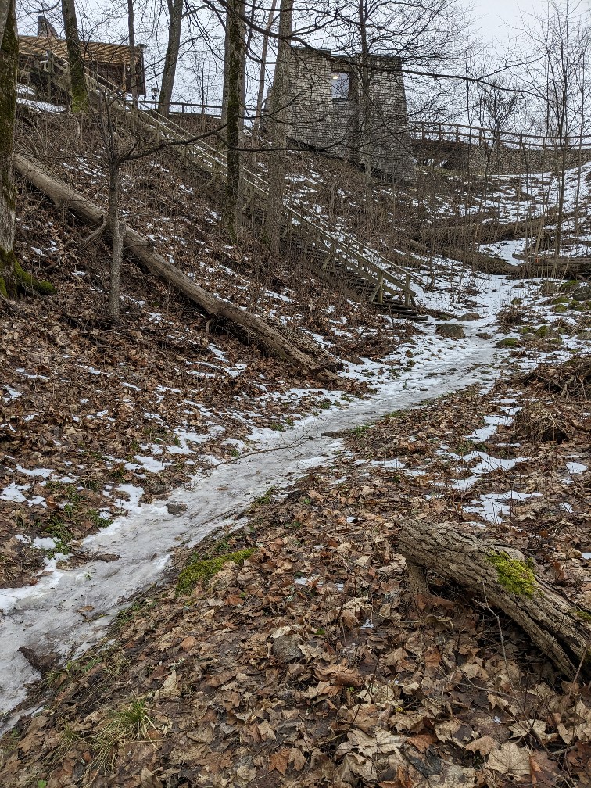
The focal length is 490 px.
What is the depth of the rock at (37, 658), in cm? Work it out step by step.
Edges: (21, 646), (54, 668)
Physical size ~ 30.5 cm
Apparent size = sqrt((54 - 21)**2 + (668 - 646)**2) = 40 px
Distance = focal length * physical size / apparent size = 490 * 30.5 / 40 = 373.6 cm
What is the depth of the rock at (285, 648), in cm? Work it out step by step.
Edges: (272, 650), (299, 642)
Physical size ~ 19.0 cm
Apparent size = sqrt((299 - 272)**2 + (650 - 642)**2) = 28 px
Distance = focal length * physical size / apparent size = 490 * 19.0 / 28 = 332.5 cm
